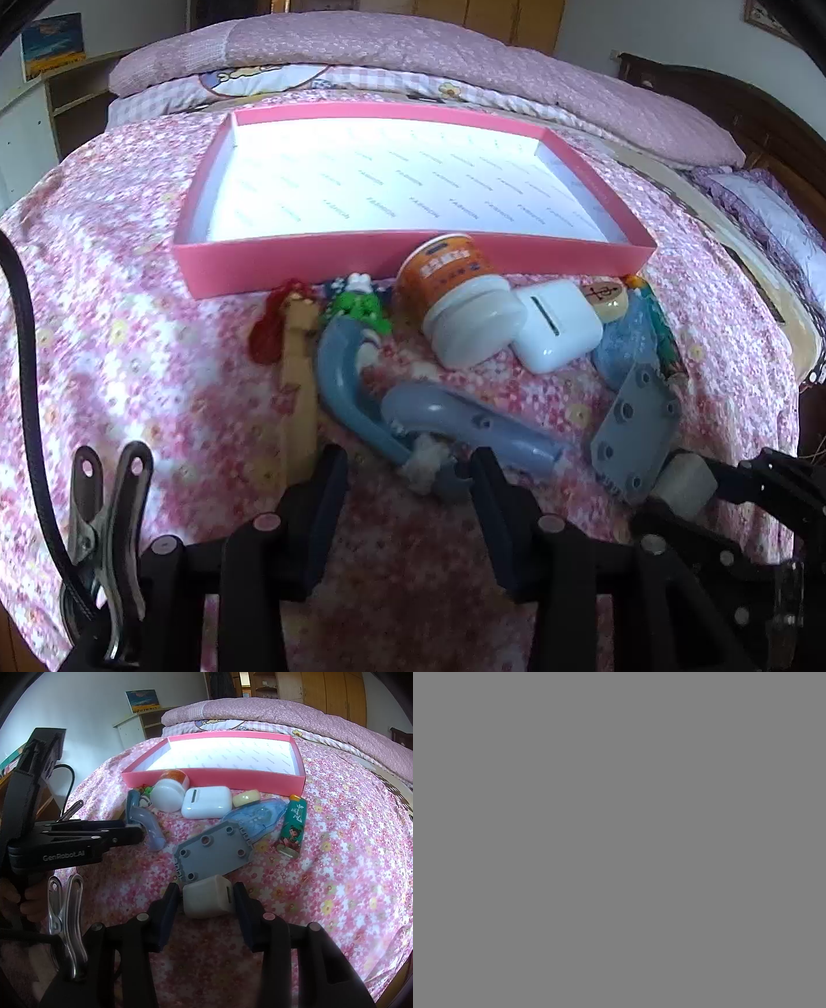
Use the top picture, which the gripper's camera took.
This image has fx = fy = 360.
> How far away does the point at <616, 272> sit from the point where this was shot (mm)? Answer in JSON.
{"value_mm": 210}
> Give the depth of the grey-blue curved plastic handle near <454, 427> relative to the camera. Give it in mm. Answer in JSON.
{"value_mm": 115}
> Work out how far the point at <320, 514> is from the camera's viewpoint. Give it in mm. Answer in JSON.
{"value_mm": 79}
